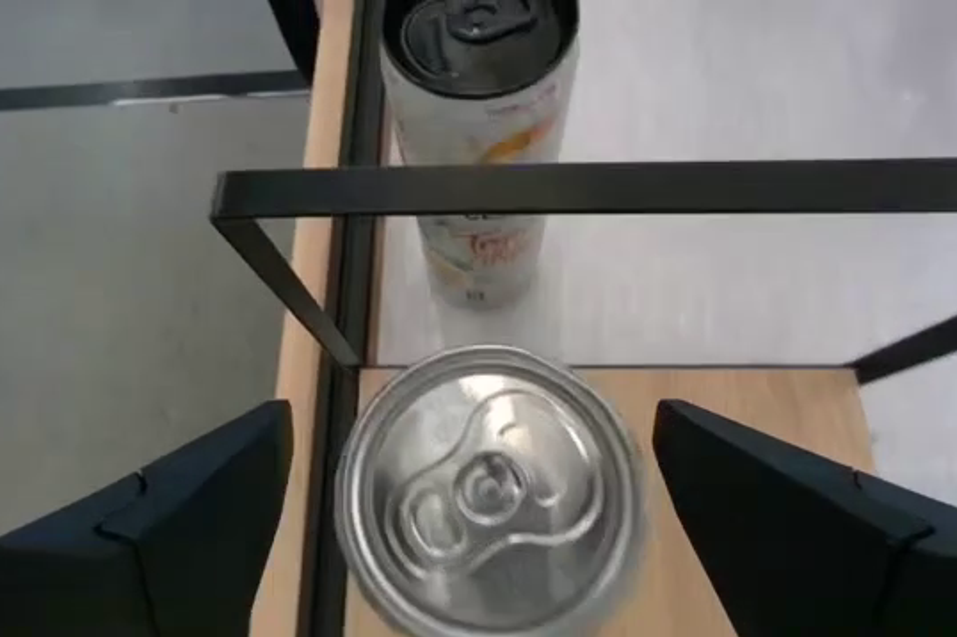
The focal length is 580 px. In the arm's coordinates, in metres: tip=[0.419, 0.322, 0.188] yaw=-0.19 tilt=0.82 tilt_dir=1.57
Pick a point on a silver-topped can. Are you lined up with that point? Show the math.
Silver-topped can: at (490, 515)
Spot straight below the gripper: (475, 427)
Offset right in the image ≈ 0.002 m
Offset up in the image ≈ -0.016 m
Image right, in the arm's axes = (cos(yaw), sin(yaw)) = (cos(-0.19), sin(-0.19)) = (0.982, -0.189)
Image up, in the arm's axes = (-sin(yaw), cos(yaw)) = (0.189, 0.982)
Move = offset right × image right + offset up × image up = 0.002 × (0.982, -0.189) + (-0.016) × (0.189, 0.982) = (-0.001, -0.016) m
Target = tip + move = (0.419, 0.322) + (-0.001, -0.016) = (0.418, 0.306) m
Length of the move = √((-0.001)² + (-0.016)²) = 0.016 m
Lined up (within 0.02 m)? 0.016 < 0.02, so yes
